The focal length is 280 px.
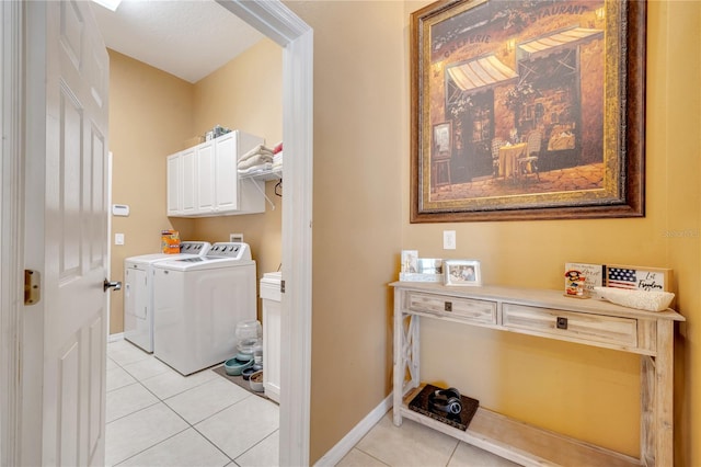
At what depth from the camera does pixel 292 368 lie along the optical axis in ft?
4.21

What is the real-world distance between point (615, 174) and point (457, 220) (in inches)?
30.6

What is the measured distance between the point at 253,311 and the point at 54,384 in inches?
82.6

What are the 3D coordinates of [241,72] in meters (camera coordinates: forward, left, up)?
(3.13, 1.22, 1.79)

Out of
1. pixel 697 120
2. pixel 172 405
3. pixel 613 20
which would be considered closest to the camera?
pixel 697 120

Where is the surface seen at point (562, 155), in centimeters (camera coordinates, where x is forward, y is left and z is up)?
(151, -114, 42)

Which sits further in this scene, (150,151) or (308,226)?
(150,151)

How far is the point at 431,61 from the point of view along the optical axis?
1.91 m

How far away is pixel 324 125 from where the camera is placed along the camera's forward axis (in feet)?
4.64

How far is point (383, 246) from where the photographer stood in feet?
6.12

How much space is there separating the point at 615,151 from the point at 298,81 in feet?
5.13

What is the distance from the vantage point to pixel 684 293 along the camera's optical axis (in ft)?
3.81

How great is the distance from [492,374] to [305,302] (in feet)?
4.22

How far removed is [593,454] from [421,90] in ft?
7.44

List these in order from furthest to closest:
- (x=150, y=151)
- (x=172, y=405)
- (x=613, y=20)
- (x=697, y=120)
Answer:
1. (x=150, y=151)
2. (x=172, y=405)
3. (x=613, y=20)
4. (x=697, y=120)

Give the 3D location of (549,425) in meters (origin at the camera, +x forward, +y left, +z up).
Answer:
(1.57, -1.11, -1.07)

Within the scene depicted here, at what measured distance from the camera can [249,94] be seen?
304cm

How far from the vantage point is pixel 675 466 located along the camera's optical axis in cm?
122

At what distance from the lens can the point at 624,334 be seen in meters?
1.16

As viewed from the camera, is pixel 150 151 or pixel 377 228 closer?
pixel 377 228

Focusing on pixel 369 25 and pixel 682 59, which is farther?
pixel 369 25

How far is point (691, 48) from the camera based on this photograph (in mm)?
1163

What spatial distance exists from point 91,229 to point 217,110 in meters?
2.79
